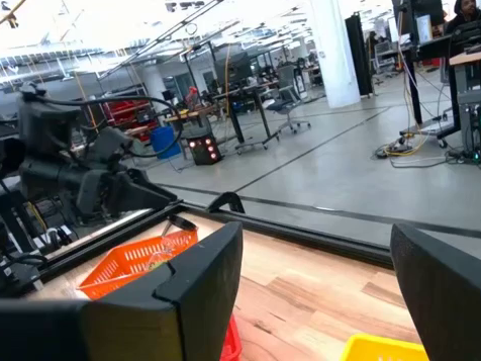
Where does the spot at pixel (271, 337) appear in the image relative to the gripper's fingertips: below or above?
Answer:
below
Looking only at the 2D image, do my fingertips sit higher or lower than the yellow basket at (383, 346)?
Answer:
higher
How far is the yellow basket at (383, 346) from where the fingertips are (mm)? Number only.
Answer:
170
